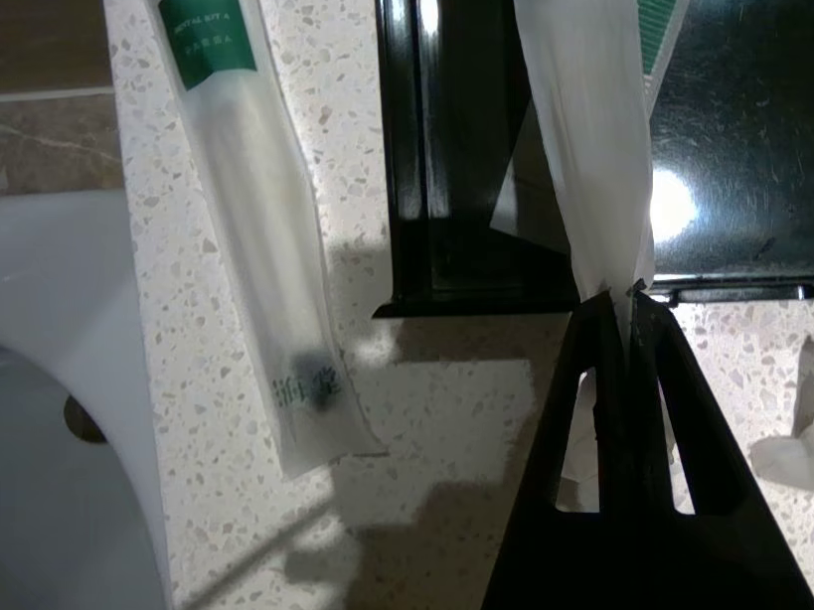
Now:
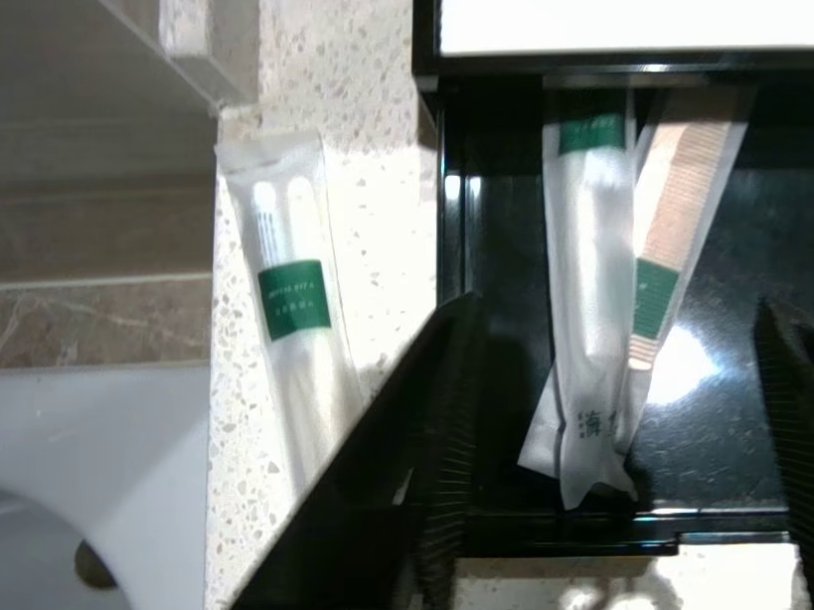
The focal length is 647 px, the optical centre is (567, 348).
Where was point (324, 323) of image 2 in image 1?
[247, 65]
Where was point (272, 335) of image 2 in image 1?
[187, 84]
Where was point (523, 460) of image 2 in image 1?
[493, 221]
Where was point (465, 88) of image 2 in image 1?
out of view
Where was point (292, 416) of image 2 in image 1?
[221, 179]
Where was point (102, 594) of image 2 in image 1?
[94, 448]
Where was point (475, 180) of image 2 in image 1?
out of view
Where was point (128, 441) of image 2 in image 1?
[78, 273]
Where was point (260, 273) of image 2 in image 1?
[161, 3]
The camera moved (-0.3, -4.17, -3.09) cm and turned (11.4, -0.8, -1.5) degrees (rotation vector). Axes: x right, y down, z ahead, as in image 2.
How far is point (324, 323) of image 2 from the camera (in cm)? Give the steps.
In image 1: (247, 65)
Lens distortion: small
Without the rotation = (247, 65) rotated by (-11.4, 0.8, 1.5) degrees = (283, 202)
Parallax in y = 202 - 323 = -121 px
Pixels from centre = 202 - 348 = -146 px
Depth = (focal length * move down - pixels from centre * move ahead) / parallax = (647 * (-4.17) - (-146) * (-3.09)) / (-121) = (-2697.99 - 451.14) / (-121) = -3149.13 / (-121) = 26.0 cm
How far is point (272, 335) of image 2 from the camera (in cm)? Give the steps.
In image 1: (187, 84)
Lens distortion: small
Without the rotation = (187, 84) rotated by (-11.4, 0.8, 1.5) degrees = (226, 217)
Parallax in y = 217 - 335 = -118 px
Pixels from centre = 217 - 348 = -131 px
Depth = (focal length * move down - pixels from centre * move ahead) / parallax = (647 * (-4.17) - (-131) * (-3.09)) / (-118) = (-2697.99 - 404.79) / (-118) = -3102.78 / (-118) = 26.3 cm
